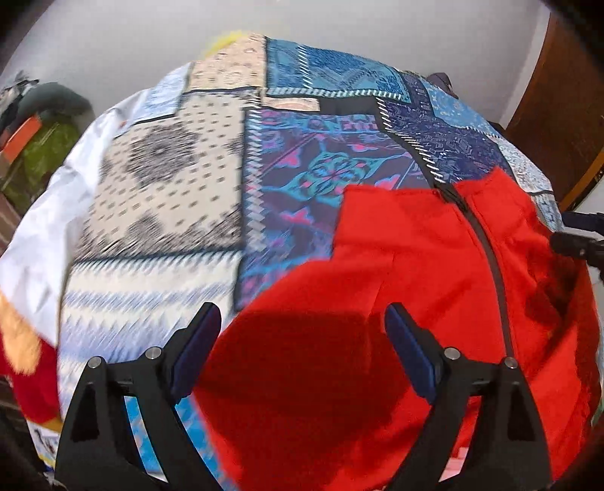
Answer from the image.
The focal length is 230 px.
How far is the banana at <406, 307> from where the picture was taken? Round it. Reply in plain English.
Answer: I can't tell, because I don't see any banana.
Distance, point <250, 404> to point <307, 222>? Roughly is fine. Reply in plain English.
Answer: Roughly 164 mm in a straight line.
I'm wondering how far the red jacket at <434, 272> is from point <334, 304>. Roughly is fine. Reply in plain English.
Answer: Best guess: 75 mm.
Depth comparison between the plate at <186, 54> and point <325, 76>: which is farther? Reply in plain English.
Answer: I can't find the plate in this picture.
